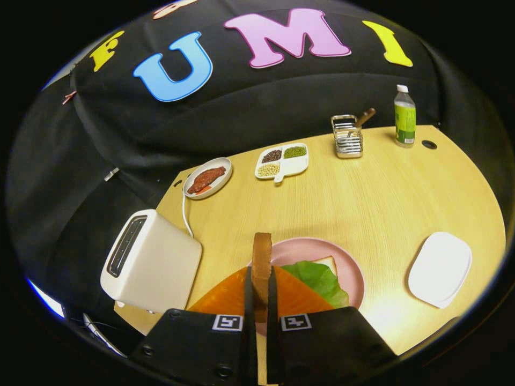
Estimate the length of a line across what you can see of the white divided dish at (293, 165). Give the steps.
True size ~ 16.4 cm
Opposite edges: (254, 169), (308, 158)
Size in pixels = sqrt((308 - 254)**2 + (169 - 158)**2) = 55 px
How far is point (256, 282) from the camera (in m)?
0.115
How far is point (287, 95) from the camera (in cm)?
49.4
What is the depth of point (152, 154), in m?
0.735
